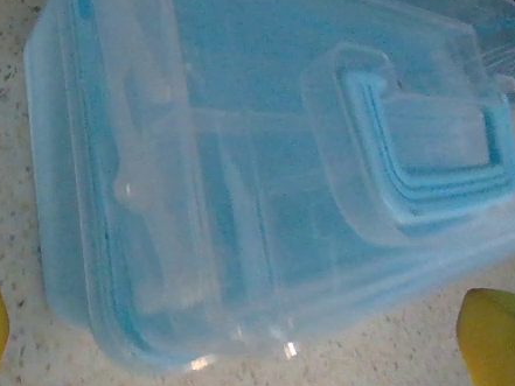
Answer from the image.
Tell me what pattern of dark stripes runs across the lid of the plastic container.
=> The lid has no dark stripes; it is plain, see-through plastic.
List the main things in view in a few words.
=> Plastic box with handle, speckled surface, yellow gripper tips
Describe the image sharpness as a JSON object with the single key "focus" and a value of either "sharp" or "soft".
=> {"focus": "soft"}
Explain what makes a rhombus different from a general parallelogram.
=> A rhombus has all four sides equal in length, while a general parallelogram only needs opposite sides to be equal.
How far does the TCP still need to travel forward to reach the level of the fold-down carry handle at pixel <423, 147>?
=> 3.1in
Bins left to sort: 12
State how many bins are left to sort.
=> 12 bins
